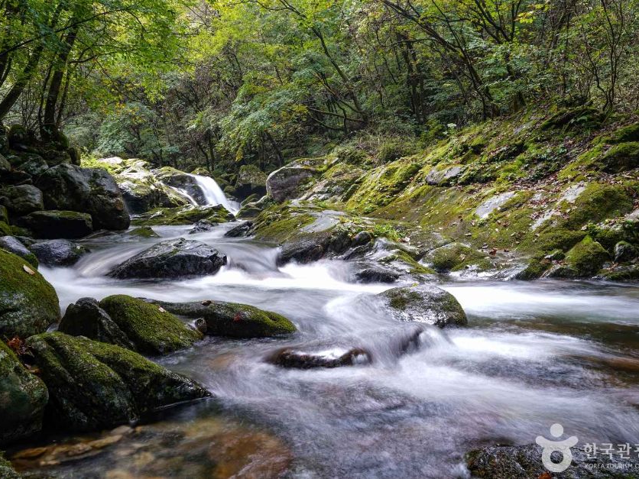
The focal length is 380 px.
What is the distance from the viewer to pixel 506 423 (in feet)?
9.64

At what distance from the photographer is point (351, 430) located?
2.94m

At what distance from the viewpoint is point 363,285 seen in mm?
7849

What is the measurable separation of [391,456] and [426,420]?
603 mm

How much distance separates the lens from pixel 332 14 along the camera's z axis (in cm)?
1621

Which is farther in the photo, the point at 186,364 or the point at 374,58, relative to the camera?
the point at 374,58

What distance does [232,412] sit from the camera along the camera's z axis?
3253mm

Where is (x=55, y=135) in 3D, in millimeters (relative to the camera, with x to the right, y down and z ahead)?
(-9905, -3904, 14545)

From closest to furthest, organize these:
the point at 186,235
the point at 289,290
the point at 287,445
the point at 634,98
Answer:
1. the point at 287,445
2. the point at 289,290
3. the point at 634,98
4. the point at 186,235

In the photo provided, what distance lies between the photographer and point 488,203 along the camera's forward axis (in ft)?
30.8

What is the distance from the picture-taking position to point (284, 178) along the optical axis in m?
19.6

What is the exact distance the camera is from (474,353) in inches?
176

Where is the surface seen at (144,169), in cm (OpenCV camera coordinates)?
(-1066, -430, 2353)

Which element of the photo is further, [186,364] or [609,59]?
[609,59]

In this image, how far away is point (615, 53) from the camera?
9.27 metres

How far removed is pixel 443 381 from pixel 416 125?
16.4 metres

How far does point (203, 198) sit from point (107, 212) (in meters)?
11.1

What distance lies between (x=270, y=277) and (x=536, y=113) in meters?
9.14

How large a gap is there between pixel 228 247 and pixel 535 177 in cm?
843

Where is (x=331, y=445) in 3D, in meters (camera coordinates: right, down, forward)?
(0.09, 1.50, 2.77)

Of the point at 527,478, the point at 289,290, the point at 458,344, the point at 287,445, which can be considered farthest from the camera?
the point at 289,290

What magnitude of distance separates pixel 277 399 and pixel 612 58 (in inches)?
436

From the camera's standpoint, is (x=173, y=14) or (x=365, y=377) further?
(x=173, y=14)
